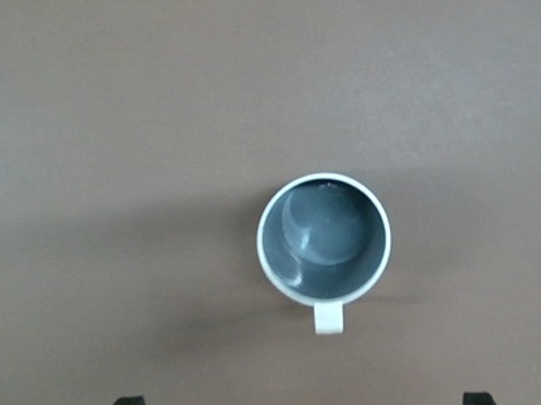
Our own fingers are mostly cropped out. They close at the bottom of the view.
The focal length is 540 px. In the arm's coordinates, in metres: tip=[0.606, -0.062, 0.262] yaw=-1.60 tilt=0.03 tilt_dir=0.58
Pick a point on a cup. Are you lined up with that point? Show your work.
Cup: at (324, 228)
Going straight down, the gripper lands at: (330, 257)
Offset right in the picture ~ -0.005 m
Offset up in the picture ~ 0.022 m
Picture right, in the arm's axes = (cos(yaw), sin(yaw)) = (cos(-1.60), sin(-1.60)) = (-0.029, -1.000)
Picture up, in the arm's axes = (-sin(yaw), cos(yaw)) = (1.000, -0.029)
Move = offset right * picture right + offset up * picture up = -0.005 * (-0.029, -1.000) + 0.022 * (1.000, -0.029) = (0.022, 0.004) m
New position = tip + move = (0.606, -0.062) + (0.022, 0.004) = (0.628, -0.058) m
Length of the move = sqrt(0.022**2 + 0.004**2) = 0.022 m
Lined up (within 0.02 m)? 0.022 >= 0.02, so no
